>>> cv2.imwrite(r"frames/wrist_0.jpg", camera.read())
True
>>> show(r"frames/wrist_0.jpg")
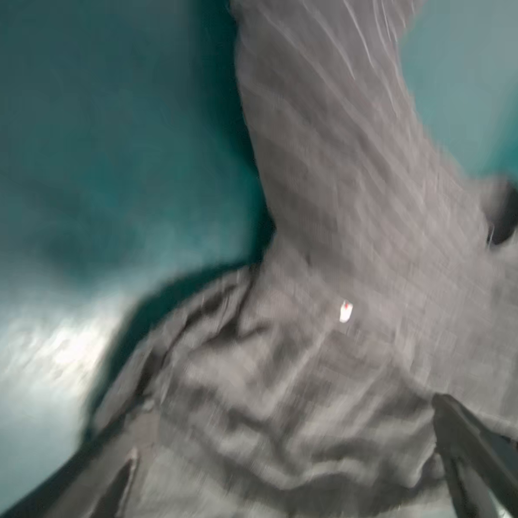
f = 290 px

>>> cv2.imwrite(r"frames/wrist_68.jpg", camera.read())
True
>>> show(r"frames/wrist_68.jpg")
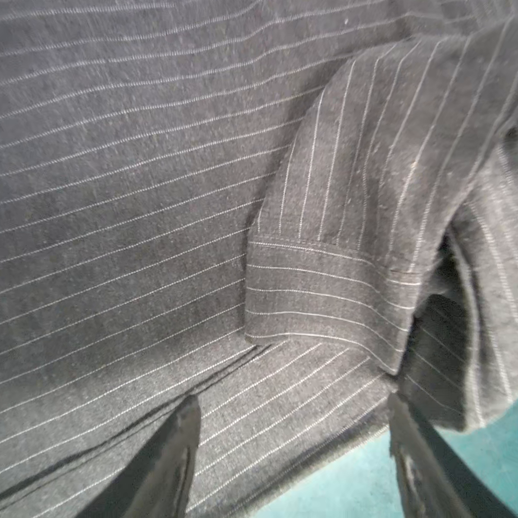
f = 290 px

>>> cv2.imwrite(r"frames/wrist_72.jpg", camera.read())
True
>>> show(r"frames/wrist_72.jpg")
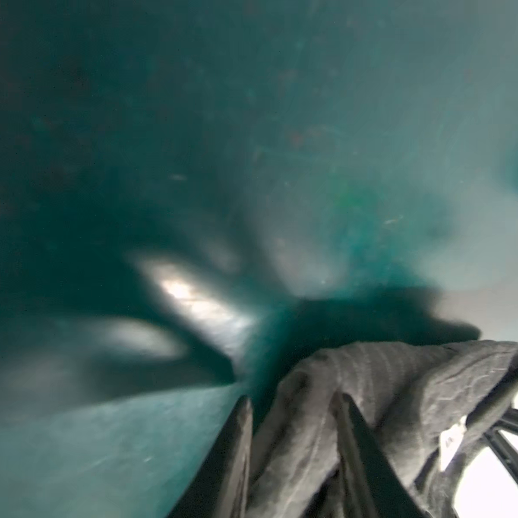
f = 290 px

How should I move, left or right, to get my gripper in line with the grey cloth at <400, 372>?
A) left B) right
B) right
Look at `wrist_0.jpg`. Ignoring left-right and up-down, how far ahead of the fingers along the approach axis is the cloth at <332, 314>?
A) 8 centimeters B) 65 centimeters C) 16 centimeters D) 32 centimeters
A) 8 centimeters
